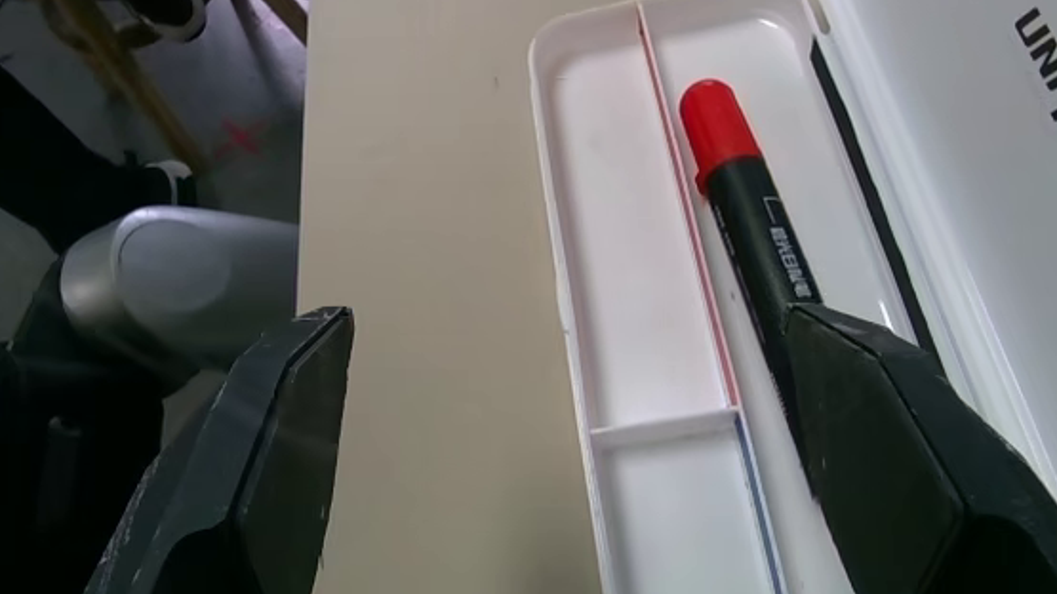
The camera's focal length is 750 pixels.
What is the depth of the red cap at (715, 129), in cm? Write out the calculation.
Real size ≈ 1.6 cm
Opposite edges: (690, 141), (744, 117)
Size in the image = √((744 - 690)² + (141 - 117)²) = 59 px
Distance = focal length × real size / size in the image = 750 × 1.6 / 59 = 20.3 cm
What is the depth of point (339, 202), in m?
0.243
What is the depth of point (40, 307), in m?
0.380
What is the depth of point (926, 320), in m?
0.178
